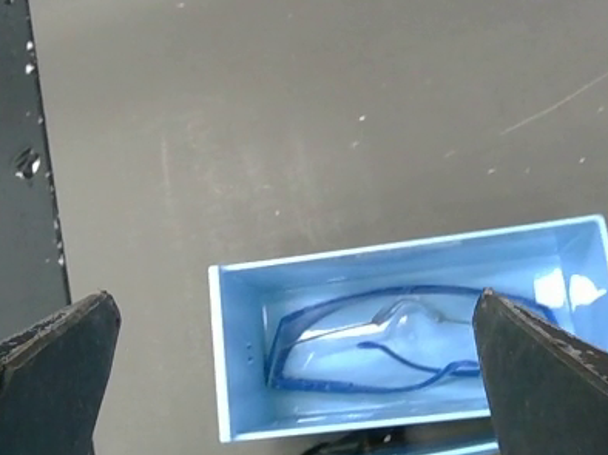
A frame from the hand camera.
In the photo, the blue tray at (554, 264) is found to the right of the gripper.
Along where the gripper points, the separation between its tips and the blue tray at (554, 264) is 10.4 centimetres.
